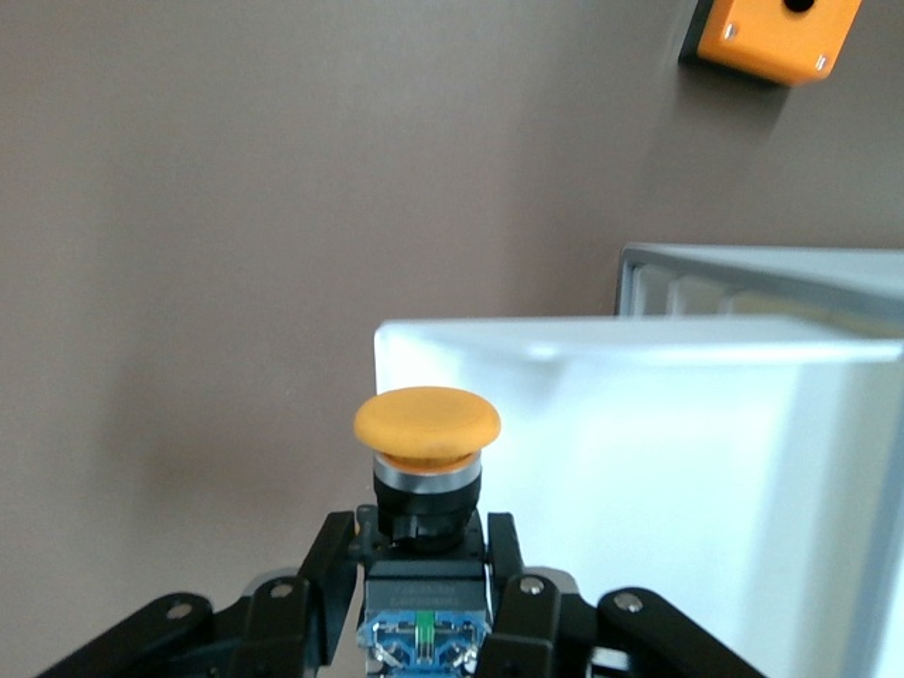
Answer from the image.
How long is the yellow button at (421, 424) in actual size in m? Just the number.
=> 0.040
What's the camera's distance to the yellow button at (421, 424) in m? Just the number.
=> 0.145
